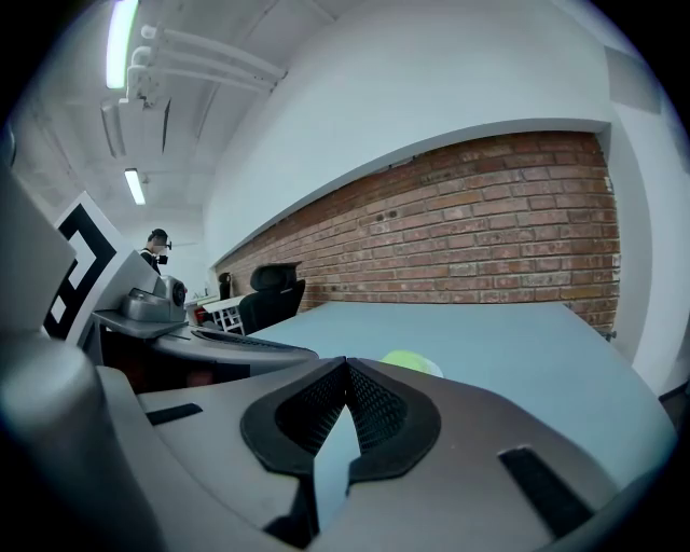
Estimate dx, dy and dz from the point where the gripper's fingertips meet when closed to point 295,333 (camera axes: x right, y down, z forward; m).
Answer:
(-0.193, 0.175, 0.503)

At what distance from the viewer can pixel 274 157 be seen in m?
0.99

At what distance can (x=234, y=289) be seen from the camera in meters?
2.48

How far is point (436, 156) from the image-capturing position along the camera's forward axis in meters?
0.54

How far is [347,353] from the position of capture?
427 mm

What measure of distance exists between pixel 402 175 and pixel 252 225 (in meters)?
1.30

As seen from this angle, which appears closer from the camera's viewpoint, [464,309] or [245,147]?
[464,309]

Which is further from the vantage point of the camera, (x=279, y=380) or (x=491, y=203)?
(x=491, y=203)

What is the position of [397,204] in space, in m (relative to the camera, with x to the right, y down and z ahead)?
(0.234, -0.331, 0.693)

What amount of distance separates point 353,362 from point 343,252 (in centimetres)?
85.5

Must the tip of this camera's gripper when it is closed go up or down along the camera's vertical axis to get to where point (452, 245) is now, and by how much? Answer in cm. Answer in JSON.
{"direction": "up", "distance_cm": 17.8}

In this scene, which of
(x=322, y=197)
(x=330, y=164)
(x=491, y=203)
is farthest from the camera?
(x=322, y=197)

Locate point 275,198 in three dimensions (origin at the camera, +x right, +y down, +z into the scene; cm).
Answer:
(-51.0, -55.6, 105.0)

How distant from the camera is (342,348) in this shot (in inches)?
17.83

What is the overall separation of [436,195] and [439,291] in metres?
0.41

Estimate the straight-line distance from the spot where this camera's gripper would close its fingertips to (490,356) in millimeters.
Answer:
389

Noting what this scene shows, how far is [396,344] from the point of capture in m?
0.43

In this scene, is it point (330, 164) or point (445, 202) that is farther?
point (330, 164)

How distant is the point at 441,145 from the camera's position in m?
0.47

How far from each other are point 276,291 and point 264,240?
90.5cm

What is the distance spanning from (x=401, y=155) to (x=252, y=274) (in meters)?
0.87

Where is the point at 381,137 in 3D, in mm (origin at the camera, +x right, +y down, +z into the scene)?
(143, -573, 543)

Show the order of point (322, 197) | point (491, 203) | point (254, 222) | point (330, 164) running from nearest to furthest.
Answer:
point (491, 203) → point (330, 164) → point (322, 197) → point (254, 222)

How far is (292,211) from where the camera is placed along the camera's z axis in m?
1.08

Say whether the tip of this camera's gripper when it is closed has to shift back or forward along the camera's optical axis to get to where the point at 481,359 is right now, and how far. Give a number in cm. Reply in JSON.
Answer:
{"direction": "forward", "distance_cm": 16.7}

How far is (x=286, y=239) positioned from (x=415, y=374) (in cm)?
134.1

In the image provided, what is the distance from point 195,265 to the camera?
3042mm
